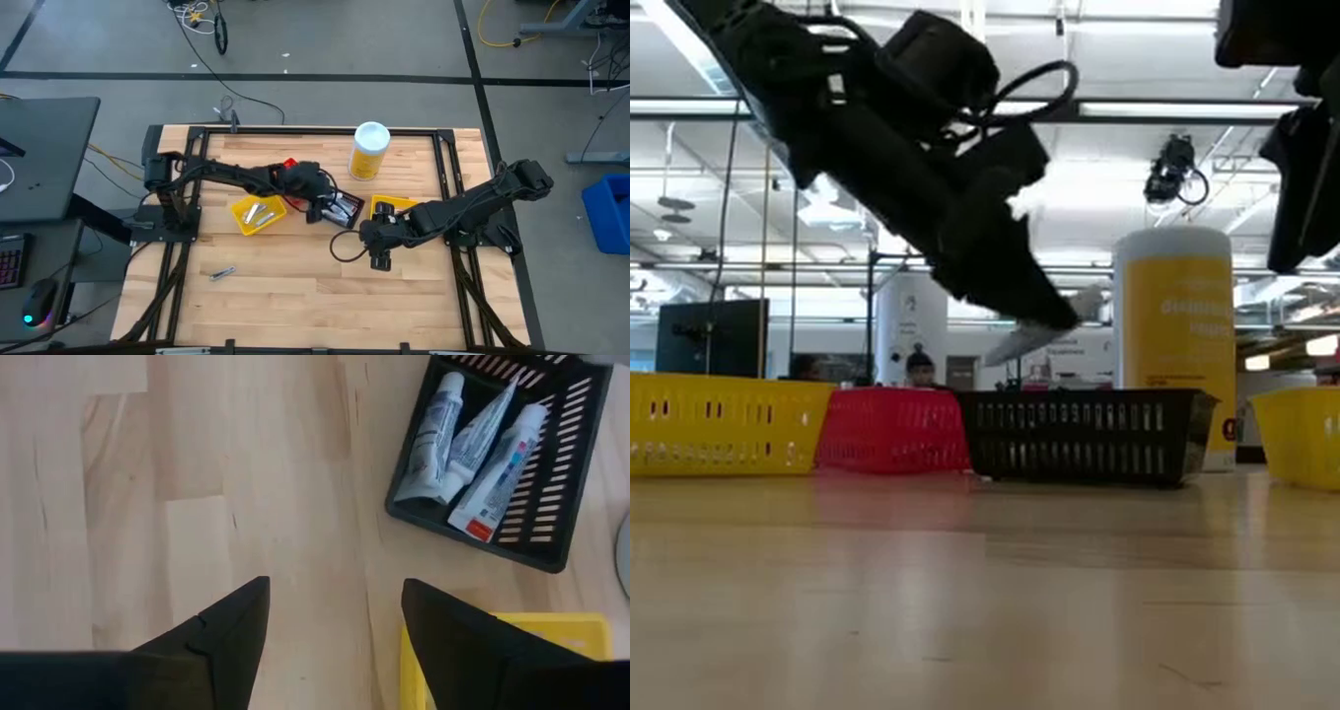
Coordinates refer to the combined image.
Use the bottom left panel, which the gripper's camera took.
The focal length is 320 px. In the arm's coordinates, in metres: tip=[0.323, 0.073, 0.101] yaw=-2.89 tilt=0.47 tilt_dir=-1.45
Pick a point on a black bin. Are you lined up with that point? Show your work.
Black bin: pixel (551, 503)
Spot straight below the gripper: (317, 579)
Offset right in the picture ≈ 0.146 m
Offset up in the picture ≈ 0.049 m
Picture right, in the arm's axes = (cos(yaw), sin(yaw)) = (cos(-2.89), sin(-2.89)) = (-0.969, -0.249)
Picture up, in the arm's axes = (-sin(yaw), cos(yaw)) = (0.249, -0.969)
Move = offset right × picture right + offset up × picture up = 0.146 × (-0.969, -0.249) + 0.049 × (0.249, -0.969) = (-0.129, -0.084) m
New position = tip + move = (0.323, 0.073) + (-0.129, -0.084) = (0.194, -0.011) m
Distance to move = √((-0.129)² + (-0.084)²) = 0.154 m
Lined up (within 0.02 m)? 0.154 ≥ 0.02, so no
